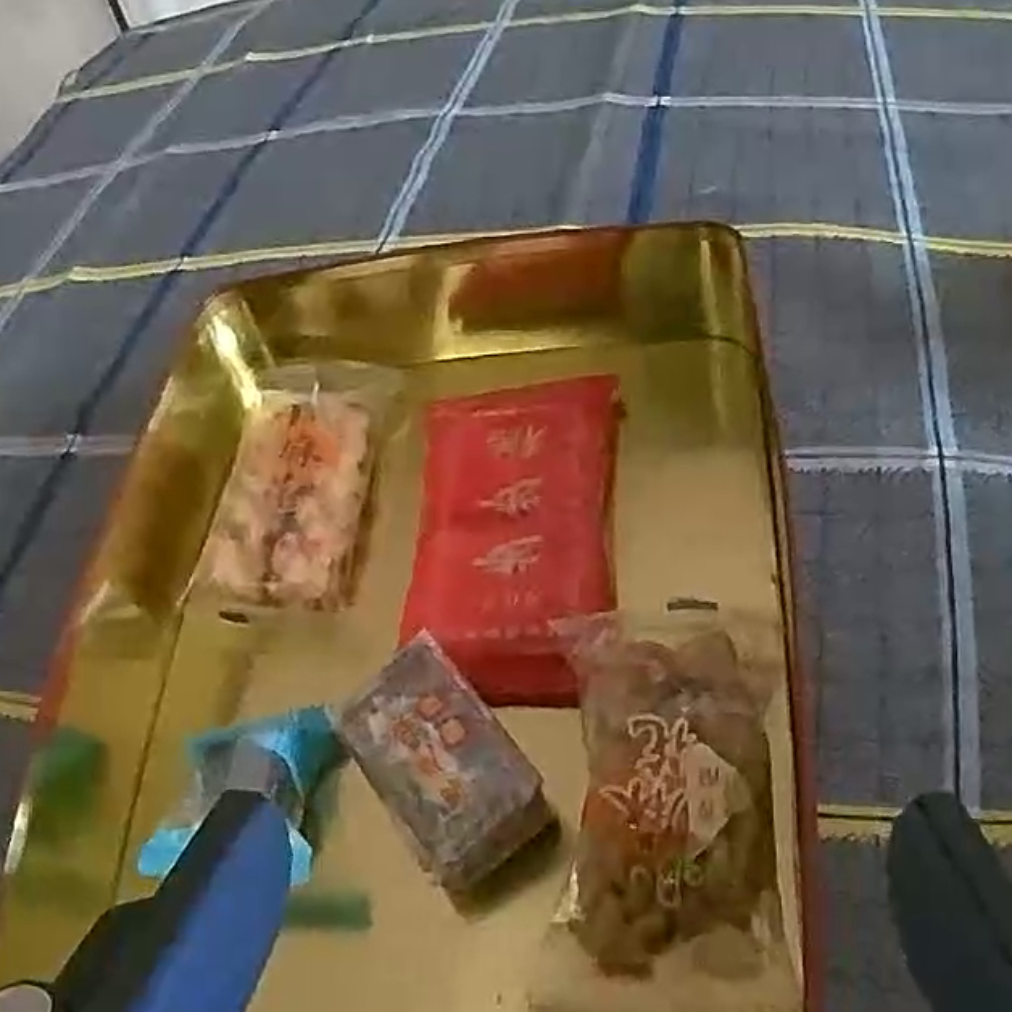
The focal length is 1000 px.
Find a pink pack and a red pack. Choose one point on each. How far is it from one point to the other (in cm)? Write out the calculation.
Pink pack: pixel (289, 506), depth: about 27.6 cm
Red pack: pixel (514, 513), depth: about 26.7 cm
Offset in the image plane: about 6.6 cm
Depth offset = 27.6 - 26.7 = 0.9 cm
Distance = sqrt(offset in the image plane^2 + depth offset^2) = sqrt(6.6^2 + 0.9^2) = 6.7 cm
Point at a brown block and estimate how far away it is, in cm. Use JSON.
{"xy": [445, 758], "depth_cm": 21.5}
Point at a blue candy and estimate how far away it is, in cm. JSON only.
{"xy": [268, 751], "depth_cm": 22.4}
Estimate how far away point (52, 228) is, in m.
0.461
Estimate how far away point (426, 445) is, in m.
0.292
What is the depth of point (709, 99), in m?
0.416
